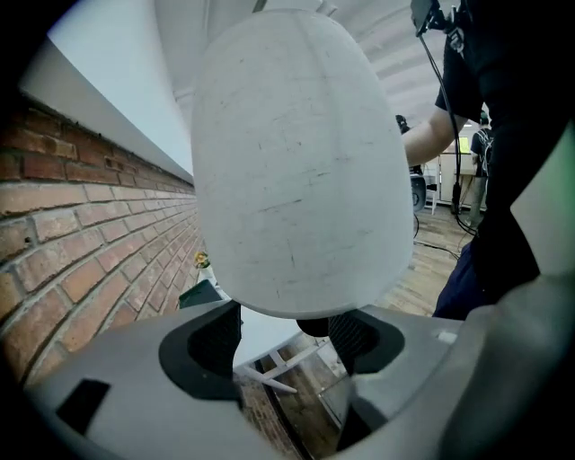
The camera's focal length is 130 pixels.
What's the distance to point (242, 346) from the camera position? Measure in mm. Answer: 290 millimeters
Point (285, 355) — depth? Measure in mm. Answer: 805 millimeters
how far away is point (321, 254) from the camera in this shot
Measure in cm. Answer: 6.1 centimeters
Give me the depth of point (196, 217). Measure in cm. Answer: 128.8 centimeters
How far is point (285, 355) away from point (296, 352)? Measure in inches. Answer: 3.5 inches
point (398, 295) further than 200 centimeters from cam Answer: no
